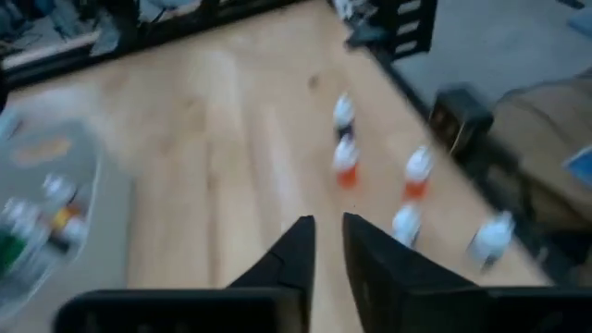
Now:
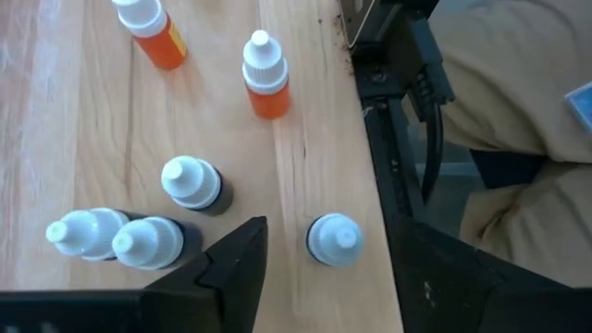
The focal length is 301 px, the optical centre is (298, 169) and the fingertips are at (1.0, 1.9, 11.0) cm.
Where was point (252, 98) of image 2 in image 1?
[408, 187]
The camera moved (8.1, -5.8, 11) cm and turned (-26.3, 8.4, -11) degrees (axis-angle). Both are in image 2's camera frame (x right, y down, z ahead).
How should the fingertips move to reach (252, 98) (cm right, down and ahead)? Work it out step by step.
Same point in image 1: (408, 187)
Lens distortion: small
Corrected for the turn = (408, 187) rotated by (26.3, -8.4, 11) degrees = (373, 63)
Disparity in x = 373 - 252 = 121 px
Pixels from centre = 373 - 298 = 75 px
Depth = (focal length * move right - pixels from centre * move ahead) / disparity = (301 * 8.1 - 75 * 11) / 121 = (2438.1 - 825) / 121 = 1613.1 / 121 = 13.3 cm
Right of the camera = (x - centre x) * depth / focal length = (252 - 298) * 13.3 / 301 = -2.0 cm
Down from the camera = (y - centre y) * depth / focal length = (98 - 169) * 13.3 / 301 = -3.1 cm
From the fingertips = (right, down, depth) - fingertips = (-2.0, -3.1, 13.3) - (1.0, 1.9, 11.0) = (-3.0, -5.0, 2.3) cm
Would closing now pinch that exact spot? no
